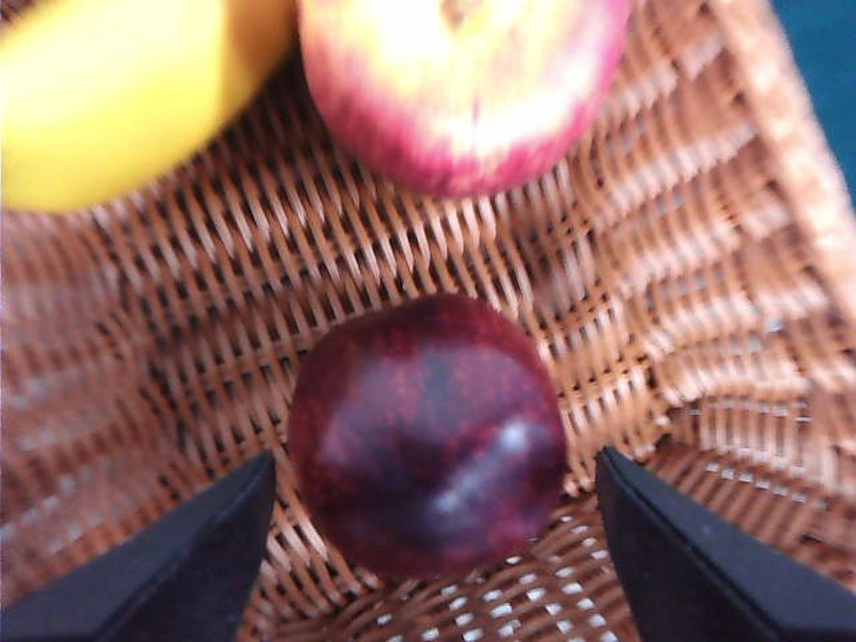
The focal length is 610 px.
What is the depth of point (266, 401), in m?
0.169
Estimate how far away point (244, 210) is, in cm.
17.2
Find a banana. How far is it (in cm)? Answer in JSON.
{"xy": [117, 87], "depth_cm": 11.9}
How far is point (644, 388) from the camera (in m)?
0.182
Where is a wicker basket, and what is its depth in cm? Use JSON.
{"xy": [676, 266], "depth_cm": 16.1}
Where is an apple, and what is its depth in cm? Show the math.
Position in the image: (425, 435)
Endpoints: (387, 310), (467, 570)
Apparent size = sqrt((467 - 387)^2 + (570 - 310)^2) = 272 px
True size: about 5.4 cm
Distance from the camera = focal length * true size / apparent size = 610 * 5.4 / 272 = 12.1 cm
